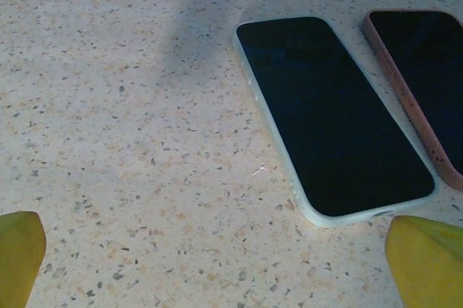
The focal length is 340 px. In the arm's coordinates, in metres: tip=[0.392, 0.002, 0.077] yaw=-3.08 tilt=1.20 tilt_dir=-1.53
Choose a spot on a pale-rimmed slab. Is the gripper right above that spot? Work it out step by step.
Pale-rimmed slab: pixel (332, 119)
Spot straight below the gripper: (202, 296)
Gap right in the image ~ 0.071 m
Gap up in the image ~ 0.090 m
Image right, in the arm's axes = (cos(yaw), sin(yaw)) = (cos(-3.08), sin(-3.08)) = (-0.998, -0.062)
Image up, in the arm's axes = (-sin(yaw), cos(yaw)) = (0.062, -0.998)
Move = gap right * image right + gap up * image up = 0.071 * (-0.998, -0.062) + 0.090 * (0.062, -0.998) = (-0.065, -0.094) m
New position = tip + move = (0.392, 0.002) + (-0.065, -0.094) = (0.327, -0.092) m
Length of the move = sqrt((-0.065)**2 + (-0.094)**2) = 0.114 m
Lined up (within 0.02 m)? 0.114 >= 0.02, so no
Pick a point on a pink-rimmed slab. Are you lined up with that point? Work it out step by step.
Pink-rimmed slab: pixel (442, 86)
Spot straight below the gripper: (202, 296)
Gap right in the image ~ 0.149 m
Gap up in the image ~ 0.121 m
Image right, in the arm's axes = (cos(yaw), sin(yaw)) = (cos(-3.08), sin(-3.08)) = (-0.998, -0.062)
Image up, in the arm's axes = (-sin(yaw), cos(yaw)) = (0.062, -0.998)
Move = gap right * image right + gap up * image up = 0.149 * (-0.998, -0.062) + 0.121 * (0.062, -0.998) = (-0.141, -0.130) m
New position = tip + move = (0.392, 0.002) + (-0.141, -0.130) = (0.251, -0.128) m
Length of the move = sqrt((-0.141)**2 + (-0.130)**2) = 0.192 m
Lined up (within 0.02 m)? 0.192 >= 0.02, so no
